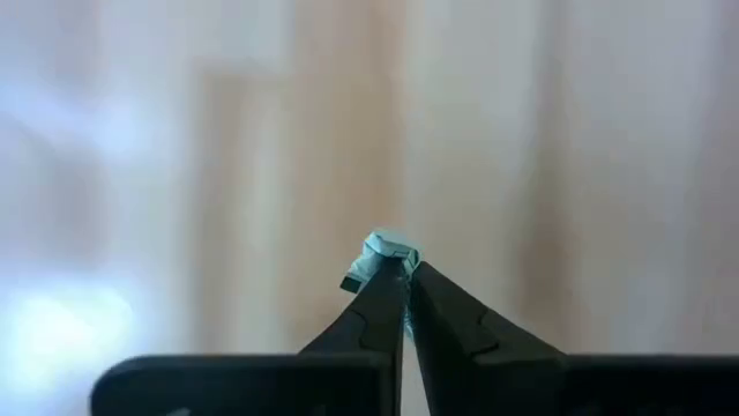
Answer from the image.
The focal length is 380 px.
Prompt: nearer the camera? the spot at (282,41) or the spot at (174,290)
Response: the spot at (282,41)

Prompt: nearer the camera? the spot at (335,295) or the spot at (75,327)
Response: the spot at (335,295)

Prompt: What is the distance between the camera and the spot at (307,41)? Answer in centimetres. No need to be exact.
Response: 14 centimeters

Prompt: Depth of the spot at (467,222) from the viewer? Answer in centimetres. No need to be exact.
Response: 13 centimeters

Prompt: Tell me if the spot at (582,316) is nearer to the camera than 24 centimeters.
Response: yes

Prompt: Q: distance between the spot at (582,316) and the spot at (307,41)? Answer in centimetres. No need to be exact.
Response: 14 centimeters

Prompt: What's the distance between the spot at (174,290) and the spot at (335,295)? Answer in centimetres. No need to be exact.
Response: 7 centimeters

